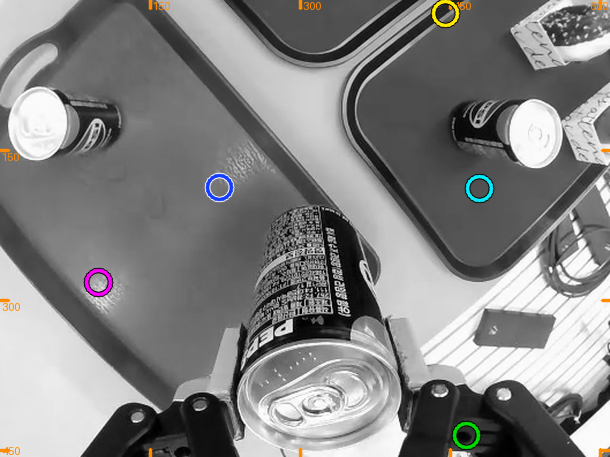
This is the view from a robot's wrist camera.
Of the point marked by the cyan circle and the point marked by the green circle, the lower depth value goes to the point marked by the green circle.
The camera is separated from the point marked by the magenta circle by 39.7 cm.
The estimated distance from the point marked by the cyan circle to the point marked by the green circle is 34.6 cm.
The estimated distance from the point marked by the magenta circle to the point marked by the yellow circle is 44.5 cm.
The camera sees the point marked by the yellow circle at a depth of 35.6 cm.
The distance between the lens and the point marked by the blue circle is 38.2 cm.
